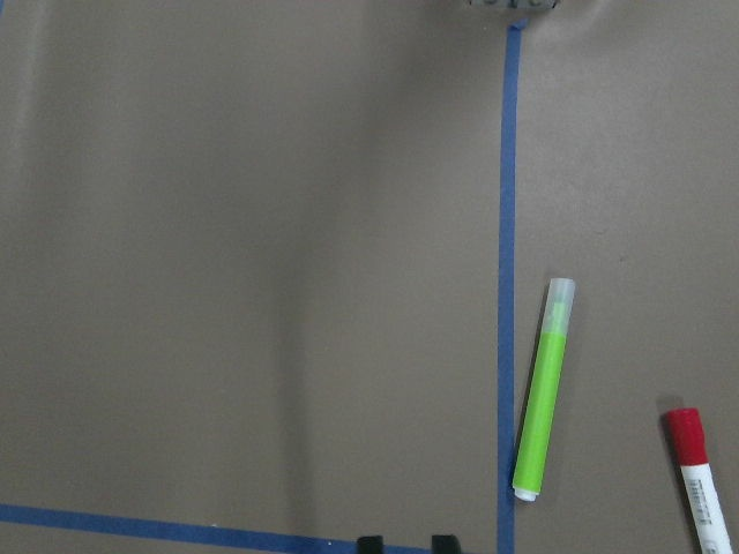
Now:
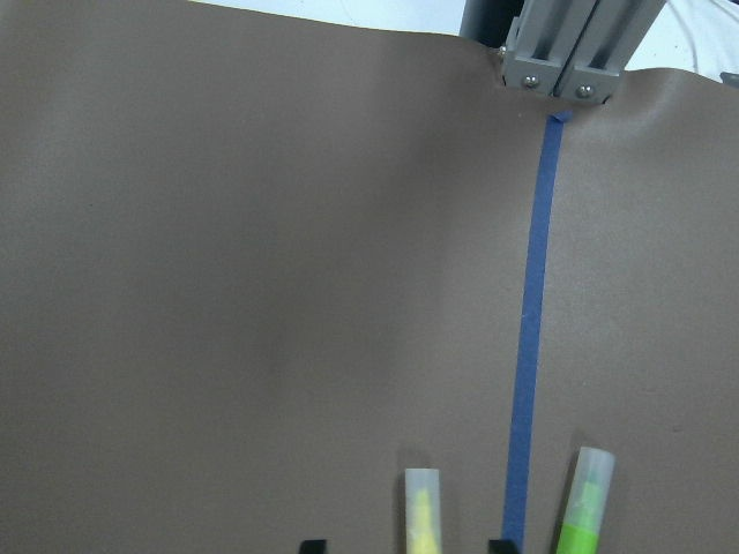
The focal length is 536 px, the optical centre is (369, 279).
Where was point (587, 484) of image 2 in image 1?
[556, 303]
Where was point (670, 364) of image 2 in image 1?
[616, 211]
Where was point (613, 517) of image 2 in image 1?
[578, 325]
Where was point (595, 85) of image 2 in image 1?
out of view
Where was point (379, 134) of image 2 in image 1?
[372, 61]
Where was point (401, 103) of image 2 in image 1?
[387, 32]
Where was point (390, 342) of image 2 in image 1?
[402, 223]
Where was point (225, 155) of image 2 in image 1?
[253, 96]
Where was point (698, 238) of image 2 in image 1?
[636, 111]
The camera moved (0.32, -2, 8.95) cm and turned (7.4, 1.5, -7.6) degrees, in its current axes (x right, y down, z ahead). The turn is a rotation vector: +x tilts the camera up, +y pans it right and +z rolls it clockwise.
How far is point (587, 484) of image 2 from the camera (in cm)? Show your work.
Same point in image 1: (556, 303)
Lens distortion: small
With the camera's turn undone = (556, 303) rotated by (-7.4, -1.5, 7.6) degrees = (534, 396)
Parallax in y = 396 - 484 = -88 px
Pixels from centre = 396 - 279 = 117 px
Depth = (focal length × move down - pixels from centre × move ahead) / parallax = (536 × (-2) - 117 × 8.95) / (-88) = (-1072 - 1047.15) / (-88) = -2119.15 / (-88) = 24.1 cm
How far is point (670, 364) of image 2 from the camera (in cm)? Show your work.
Same point in image 1: (616, 211)
Lens distortion: small
With the camera's turn undone = (616, 211) rotated by (-7.4, -1.5, 7.6) degrees = (600, 313)
Parallax in x = 600 - 670 = -70 px
Pixels from centre = 600 - 369 = 231 px
Depth = (focal length × move right - pixels from centre × move ahead) / parallax = (536 × 0.32 - 231 × 8.95) / (-70) = (171.52 - 2067.45) / (-70) = -1895.93 / (-70) = 27.1 cm
